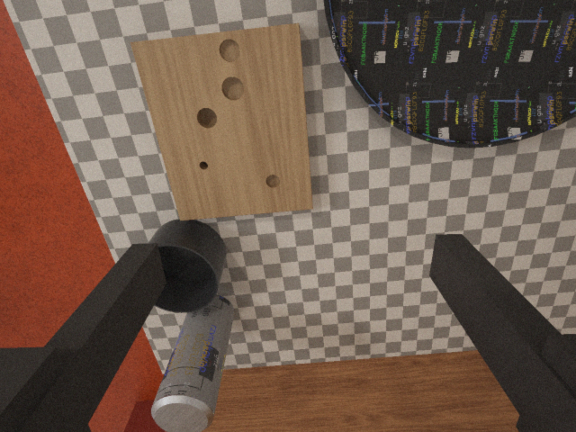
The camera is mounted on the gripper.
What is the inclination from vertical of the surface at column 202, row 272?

Roughly 90°.

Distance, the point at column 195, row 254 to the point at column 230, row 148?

Roughly 133 mm.

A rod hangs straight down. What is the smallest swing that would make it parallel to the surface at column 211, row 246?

Roughly 1°.

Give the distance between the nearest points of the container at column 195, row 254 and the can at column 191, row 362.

Roughly 16 mm.

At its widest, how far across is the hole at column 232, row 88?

Roughly 18 mm.

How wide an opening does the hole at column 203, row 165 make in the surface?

Roughly 8 mm.

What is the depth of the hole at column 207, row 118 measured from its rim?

Roughly 13 mm.

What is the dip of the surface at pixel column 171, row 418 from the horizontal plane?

Roughly 0°.

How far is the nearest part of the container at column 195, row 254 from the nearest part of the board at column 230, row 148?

Roughly 7 mm.

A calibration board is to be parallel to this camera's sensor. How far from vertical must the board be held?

Roughly 62°.

